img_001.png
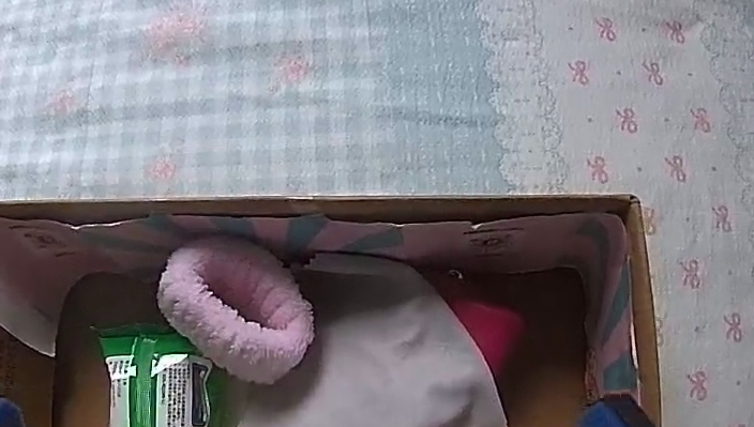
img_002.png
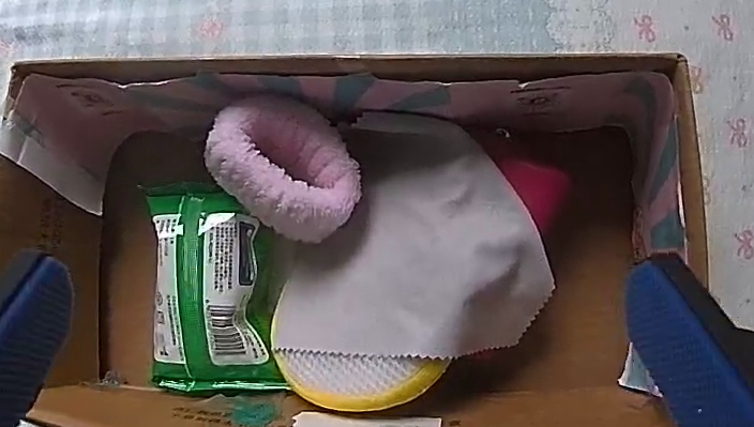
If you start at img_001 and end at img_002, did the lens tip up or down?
down

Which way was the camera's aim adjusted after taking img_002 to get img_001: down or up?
up

